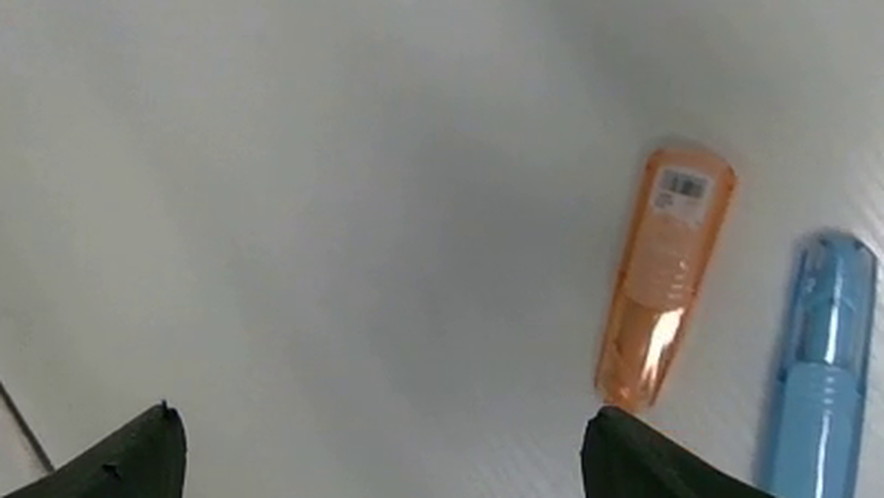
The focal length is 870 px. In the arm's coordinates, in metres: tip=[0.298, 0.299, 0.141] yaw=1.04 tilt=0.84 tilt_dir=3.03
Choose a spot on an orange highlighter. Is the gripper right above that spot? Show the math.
Orange highlighter: pixel (687, 180)
Going straight down, the gripper lands at: (578, 319)
Error right in the picture ≈ 0.036 m
Error up in the picture ≈ 0.045 m
Picture right, in the arm's axes = (cos(yaw), sin(yaw)) = (cos(1.04), sin(1.04)) = (0.506, 0.862)
Picture up, in the arm's axes = (-sin(yaw), cos(yaw)) = (-0.862, 0.506)
Move = error right * picture right + error up * picture up = 0.036 * (0.506, 0.862) + 0.045 * (-0.862, 0.506) = (-0.021, 0.054) m
New position = tip + move = (0.298, 0.299) + (-0.021, 0.054) = (0.277, 0.353) m
Length of the move = sqrt((-0.021)^2 + 0.054^2) = 0.058 m
Lined up (within 0.02 m)? 0.058 >= 0.02, so no
